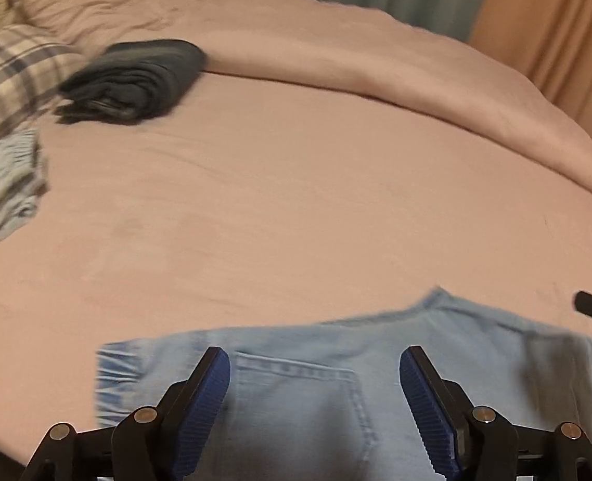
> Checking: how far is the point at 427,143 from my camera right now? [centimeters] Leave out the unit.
48.3
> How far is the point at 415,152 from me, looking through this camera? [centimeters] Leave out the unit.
45.3
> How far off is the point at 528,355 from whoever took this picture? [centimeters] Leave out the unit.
22.9
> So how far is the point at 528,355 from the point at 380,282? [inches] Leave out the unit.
6.5
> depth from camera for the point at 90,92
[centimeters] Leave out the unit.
36.3
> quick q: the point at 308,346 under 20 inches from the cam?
yep
